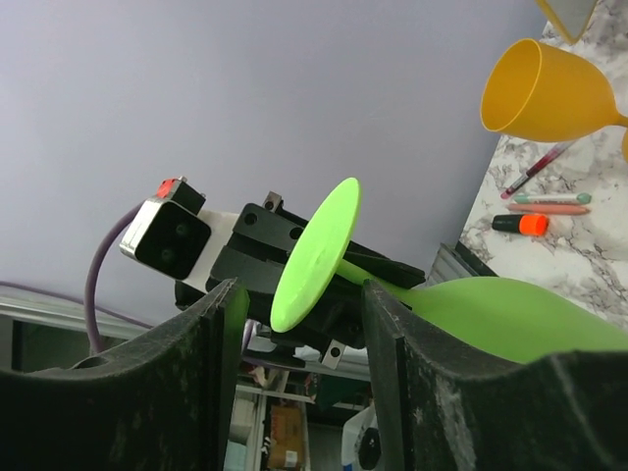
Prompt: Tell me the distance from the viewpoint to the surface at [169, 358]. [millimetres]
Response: ~75 millimetres

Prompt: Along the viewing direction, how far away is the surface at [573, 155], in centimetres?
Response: ~47.0 centimetres

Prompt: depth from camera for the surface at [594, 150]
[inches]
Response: ~17.3 inches

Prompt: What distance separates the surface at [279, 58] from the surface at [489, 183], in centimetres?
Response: ~40.4 centimetres

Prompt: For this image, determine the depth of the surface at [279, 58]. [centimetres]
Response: ~61.9 centimetres

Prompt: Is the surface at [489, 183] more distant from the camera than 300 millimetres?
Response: yes

